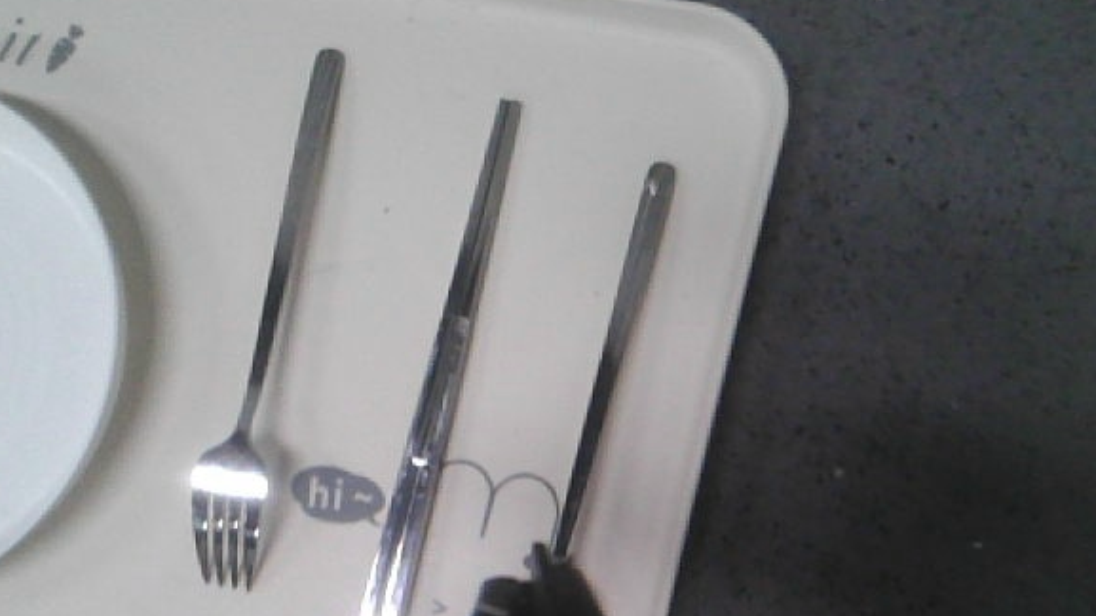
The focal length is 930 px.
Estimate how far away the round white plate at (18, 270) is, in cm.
31.0
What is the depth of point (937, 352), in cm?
29.1
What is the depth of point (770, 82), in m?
0.29
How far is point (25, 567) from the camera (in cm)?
32.0
